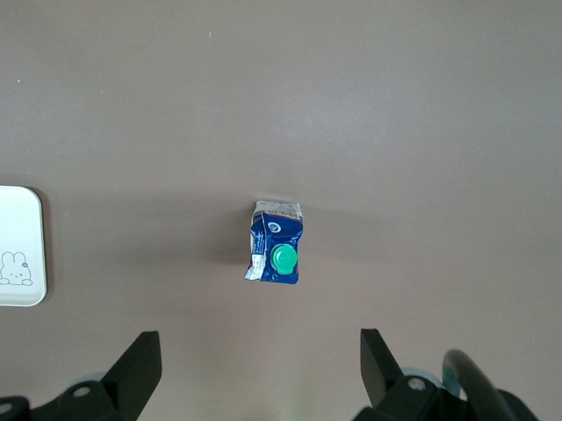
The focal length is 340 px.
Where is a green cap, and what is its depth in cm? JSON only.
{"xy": [284, 254], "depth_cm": 41.8}
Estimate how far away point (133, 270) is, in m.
0.617
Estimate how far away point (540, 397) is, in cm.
67.5
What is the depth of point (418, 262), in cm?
62.3
